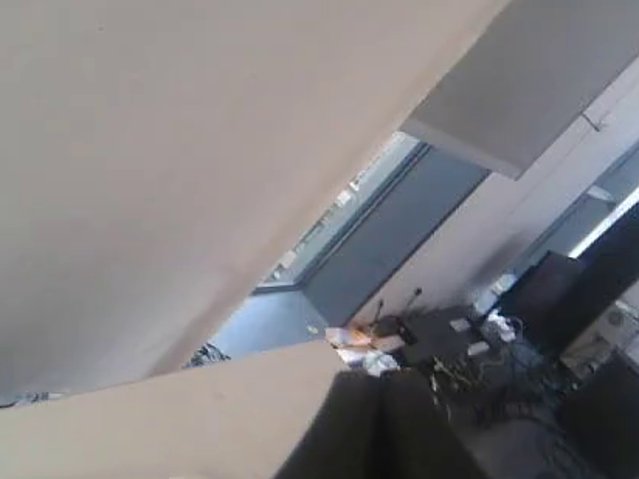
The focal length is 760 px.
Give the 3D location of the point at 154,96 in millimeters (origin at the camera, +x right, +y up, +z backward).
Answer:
(-86, 75, -402)

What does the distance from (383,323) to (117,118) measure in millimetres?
2228

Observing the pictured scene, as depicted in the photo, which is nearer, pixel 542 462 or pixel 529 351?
pixel 542 462

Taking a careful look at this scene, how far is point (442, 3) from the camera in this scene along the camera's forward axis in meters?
0.521

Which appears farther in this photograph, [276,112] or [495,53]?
[495,53]

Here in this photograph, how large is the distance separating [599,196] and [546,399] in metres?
0.907

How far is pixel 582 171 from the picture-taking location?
2.672 m

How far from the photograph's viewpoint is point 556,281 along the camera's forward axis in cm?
312.3

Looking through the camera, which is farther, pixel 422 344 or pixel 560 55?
pixel 422 344

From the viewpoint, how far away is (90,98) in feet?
1.220

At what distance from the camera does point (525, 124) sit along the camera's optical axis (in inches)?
67.15

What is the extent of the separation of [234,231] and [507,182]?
5.712ft

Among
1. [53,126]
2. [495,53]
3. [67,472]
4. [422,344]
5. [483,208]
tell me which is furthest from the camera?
[422,344]

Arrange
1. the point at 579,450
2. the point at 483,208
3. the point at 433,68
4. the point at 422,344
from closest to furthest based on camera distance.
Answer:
the point at 433,68 < the point at 483,208 < the point at 422,344 < the point at 579,450

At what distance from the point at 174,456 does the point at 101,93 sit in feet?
0.828

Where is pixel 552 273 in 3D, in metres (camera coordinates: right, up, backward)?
(0.947, -0.139, -3.055)

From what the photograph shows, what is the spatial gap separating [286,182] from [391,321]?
6.848 feet

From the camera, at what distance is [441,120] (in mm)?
1449

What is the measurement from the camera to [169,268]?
0.559 m

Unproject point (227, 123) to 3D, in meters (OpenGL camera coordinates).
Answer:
(-0.056, 0.071, -0.466)

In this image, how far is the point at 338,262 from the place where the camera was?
2261 mm

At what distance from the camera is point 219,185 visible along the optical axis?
1.693ft

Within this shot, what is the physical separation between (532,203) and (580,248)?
81.6 cm
